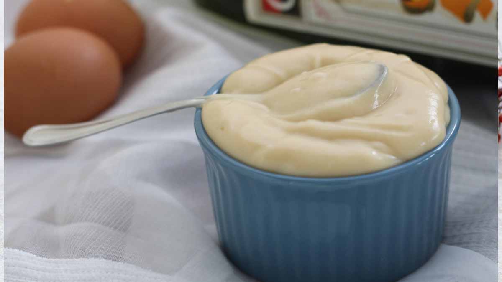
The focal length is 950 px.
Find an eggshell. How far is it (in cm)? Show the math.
Pixel: (58, 79)
Opposite edges: (4, 97), (117, 57)
Size in the image = sqrt((117 - 4)**2 + (97 - 57)**2) = 120 px
Physical size ~ 5.2 cm
Depth = focal length * physical size / size in the image = 950 * 5.2 / 120 = 41.2 cm
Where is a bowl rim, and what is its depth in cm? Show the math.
Pixel: (330, 181)
Opposite edges: (203, 147), (449, 147)
Size in the image = 449 - 203 = 246 px
Physical size ~ 7.5 cm
Depth = focal length * physical size / size in the image = 950 * 7.5 / 246 = 29.0 cm
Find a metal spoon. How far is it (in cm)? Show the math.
Pixel: (105, 124)
Opposite edges: (22, 139), (386, 69)
Size in the image = sqrt((386 - 22)**2 + (139 - 69)**2) = 371 px
Physical size ~ 13.5 cm
Depth = focal length * physical size / size in the image = 950 * 13.5 / 371 = 34.6 cm
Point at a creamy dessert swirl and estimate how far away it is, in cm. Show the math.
Pixel: (328, 112)
Opposite edges: (201, 116), (446, 106)
Size in the image = sqrt((446 - 201)**2 + (116 - 106)**2) = 245 px
Physical size ~ 7.6 cm
Depth = focal length * physical size / size in the image = 950 * 7.6 / 245 = 29.5 cm
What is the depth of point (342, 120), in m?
0.29
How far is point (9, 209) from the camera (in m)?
0.36
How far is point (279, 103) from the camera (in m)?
0.30
